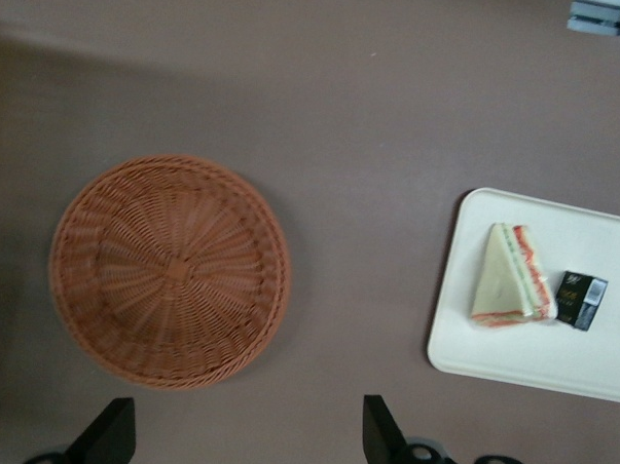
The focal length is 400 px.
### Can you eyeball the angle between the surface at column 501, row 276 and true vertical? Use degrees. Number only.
4

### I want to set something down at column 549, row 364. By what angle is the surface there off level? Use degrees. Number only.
1

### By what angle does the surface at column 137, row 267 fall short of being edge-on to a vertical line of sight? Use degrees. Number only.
89

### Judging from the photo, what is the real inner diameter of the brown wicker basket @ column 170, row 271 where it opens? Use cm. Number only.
27.4

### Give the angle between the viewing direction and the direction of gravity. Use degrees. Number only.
5

